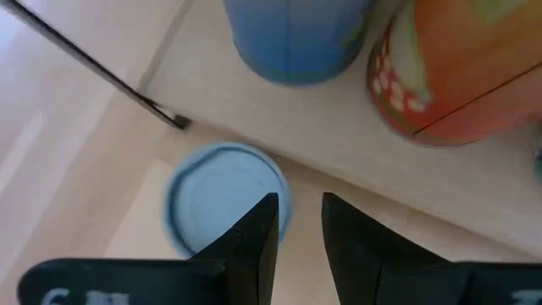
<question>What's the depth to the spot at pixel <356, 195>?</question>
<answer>6.5 in</answer>
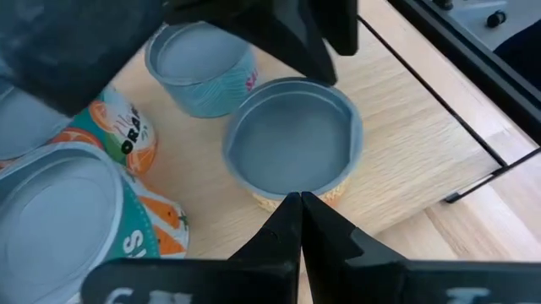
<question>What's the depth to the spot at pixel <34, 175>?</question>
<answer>4.3 in</answer>
